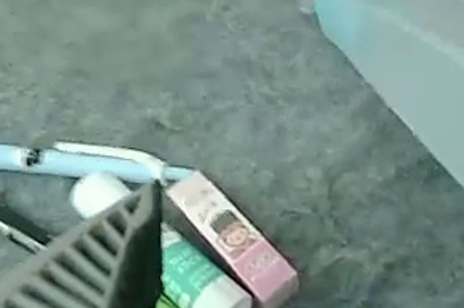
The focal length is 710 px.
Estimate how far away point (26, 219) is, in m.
0.28
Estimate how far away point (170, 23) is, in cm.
32.6
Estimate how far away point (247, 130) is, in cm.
28.6
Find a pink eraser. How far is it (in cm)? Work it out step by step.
Location: (256, 264)
Edge pixels: (185, 178), (287, 300)
Apparent span = √((287 − 185)² + (300 − 178)²) = 159 px
True span ≈ 5.5 cm
Depth = focal length × true span / apparent span = 710 × 5.5 / 159 = 24.6 cm
